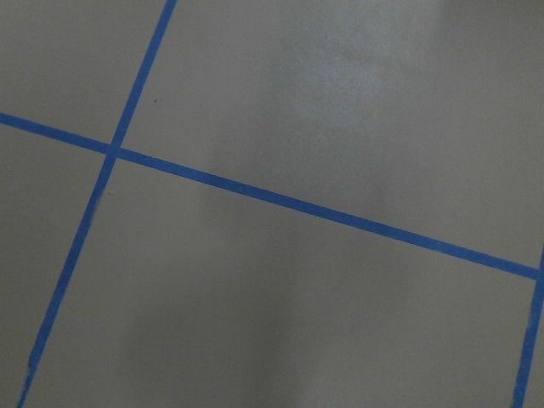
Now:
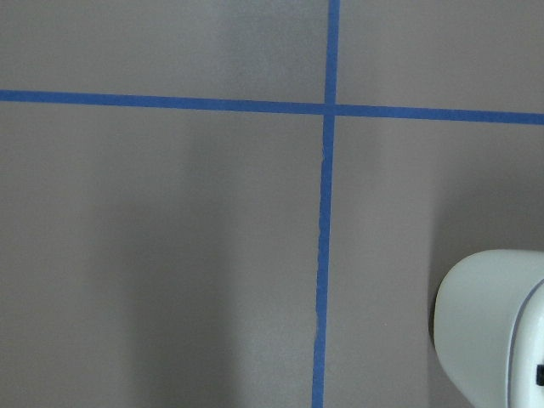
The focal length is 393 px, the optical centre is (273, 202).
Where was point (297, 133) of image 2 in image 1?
[506, 291]
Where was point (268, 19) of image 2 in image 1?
[495, 173]
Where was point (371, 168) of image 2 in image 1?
out of view
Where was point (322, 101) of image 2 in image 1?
[537, 266]
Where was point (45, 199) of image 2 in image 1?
[241, 295]
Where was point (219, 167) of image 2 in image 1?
[421, 308]
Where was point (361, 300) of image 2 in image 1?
out of view
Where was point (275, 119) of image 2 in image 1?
[487, 272]
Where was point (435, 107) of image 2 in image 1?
out of view
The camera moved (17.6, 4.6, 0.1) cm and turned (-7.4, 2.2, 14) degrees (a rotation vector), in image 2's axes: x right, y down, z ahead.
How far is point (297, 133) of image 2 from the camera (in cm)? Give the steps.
Same point in image 1: (506, 291)
Lens distortion: small
Without the rotation = (506, 291) rotated by (7.4, -2.2, -14) degrees = (492, 183)
Shift in x = 492 - 297 = 195 px
Pixels from centre = 492 - 273 = 219 px
Depth = (focal length × move right - pixels from centre × move ahead) / shift = (393 × 17.6 - 219 × 0.1) / 195 = (6916.8 - 21.9) / 195 = 6894.9 / 195 = 35.4 cm
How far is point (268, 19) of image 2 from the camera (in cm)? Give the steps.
Same point in image 1: (495, 173)
Lens distortion: small
Without the rotation = (495, 173) rotated by (7.4, -2.2, -14) degrees = (461, 71)
Shift in x = 461 - 268 = 193 px
Pixels from centre = 461 - 273 = 188 px
Depth = (focal length × move right - pixels from centre × move ahead) / shift = (393 × 17.6 - 188 × 0.1) / 193 = (6916.8 - 18.8) / 193 = 6898 / 193 = 35.7 cm
